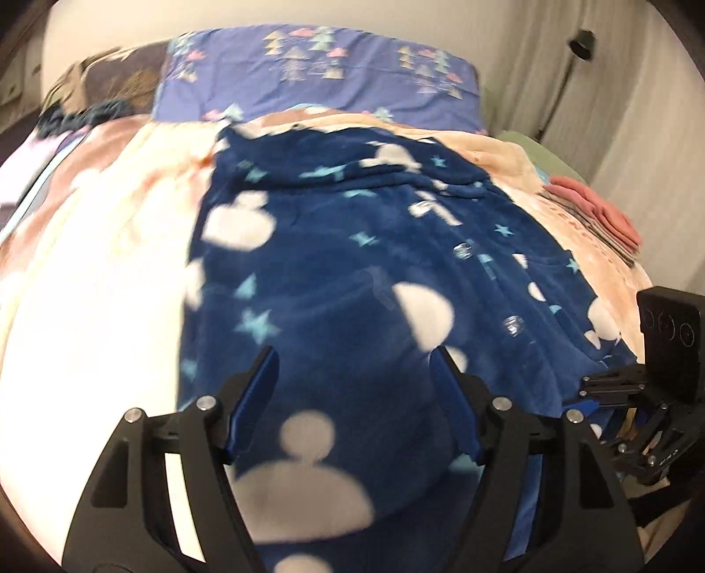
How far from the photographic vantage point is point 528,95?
100.2 centimetres

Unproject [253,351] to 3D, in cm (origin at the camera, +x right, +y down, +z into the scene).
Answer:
(-5.7, 4.1, 14.4)

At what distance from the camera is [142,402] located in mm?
110

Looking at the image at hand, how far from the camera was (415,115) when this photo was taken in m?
0.994

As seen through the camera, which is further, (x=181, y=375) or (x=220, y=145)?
(x=220, y=145)

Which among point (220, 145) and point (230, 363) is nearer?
point (230, 363)

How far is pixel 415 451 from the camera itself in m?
0.113

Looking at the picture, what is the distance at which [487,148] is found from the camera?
2.335 ft

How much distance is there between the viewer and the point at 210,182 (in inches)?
9.96

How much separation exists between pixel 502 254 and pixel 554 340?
11.1cm

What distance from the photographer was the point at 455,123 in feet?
3.402

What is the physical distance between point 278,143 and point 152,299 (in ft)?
0.793

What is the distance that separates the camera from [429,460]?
109 mm

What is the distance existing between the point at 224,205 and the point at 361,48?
1105 mm

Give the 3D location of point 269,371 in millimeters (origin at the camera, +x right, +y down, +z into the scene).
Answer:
(-33, 36, 100)

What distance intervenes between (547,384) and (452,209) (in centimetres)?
23.1
